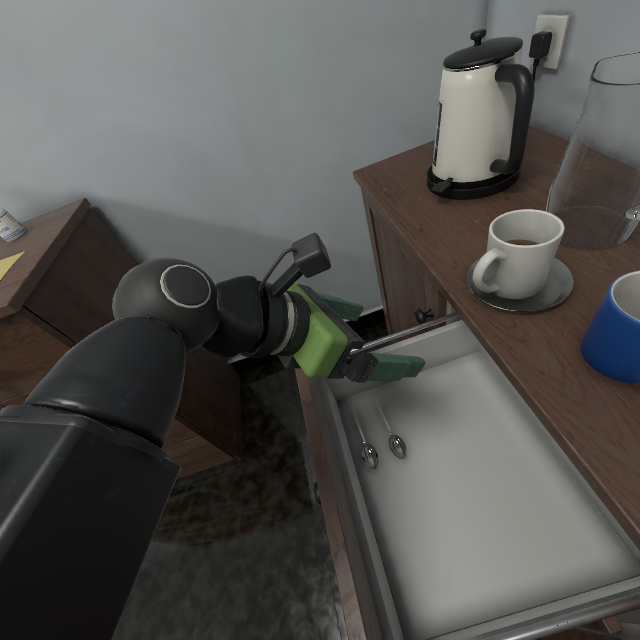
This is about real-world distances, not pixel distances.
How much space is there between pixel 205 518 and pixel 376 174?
128.6 cm

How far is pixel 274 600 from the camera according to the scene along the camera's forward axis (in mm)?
936

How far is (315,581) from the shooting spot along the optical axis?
3.080 feet

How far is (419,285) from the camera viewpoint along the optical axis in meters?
0.688

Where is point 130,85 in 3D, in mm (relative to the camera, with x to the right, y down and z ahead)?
(-446, -551, 732)

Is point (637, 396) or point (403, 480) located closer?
point (637, 396)

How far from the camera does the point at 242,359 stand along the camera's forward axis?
1468mm

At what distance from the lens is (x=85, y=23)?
0.651 metres

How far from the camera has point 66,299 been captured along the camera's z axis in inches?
27.06

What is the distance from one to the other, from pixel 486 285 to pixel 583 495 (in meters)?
0.346

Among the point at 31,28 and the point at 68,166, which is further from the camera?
the point at 68,166

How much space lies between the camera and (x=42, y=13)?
0.629 m

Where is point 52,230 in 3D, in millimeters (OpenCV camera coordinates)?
(-638, -214, 743)

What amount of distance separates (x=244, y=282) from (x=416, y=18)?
91.8 cm

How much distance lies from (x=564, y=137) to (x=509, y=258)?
54.6cm

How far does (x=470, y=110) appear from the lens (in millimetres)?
530

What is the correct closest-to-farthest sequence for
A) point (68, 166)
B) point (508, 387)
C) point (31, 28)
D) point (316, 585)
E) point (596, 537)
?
point (596, 537) < point (508, 387) < point (31, 28) < point (68, 166) < point (316, 585)

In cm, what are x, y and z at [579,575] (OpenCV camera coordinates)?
(34.1, 33.5, 40.9)

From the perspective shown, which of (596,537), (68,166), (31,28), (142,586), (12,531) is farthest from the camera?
(142,586)

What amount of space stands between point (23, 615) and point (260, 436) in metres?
1.252

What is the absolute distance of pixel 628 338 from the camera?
11.68 inches

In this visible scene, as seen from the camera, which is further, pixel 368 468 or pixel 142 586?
pixel 142 586

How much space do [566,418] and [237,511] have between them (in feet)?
3.739
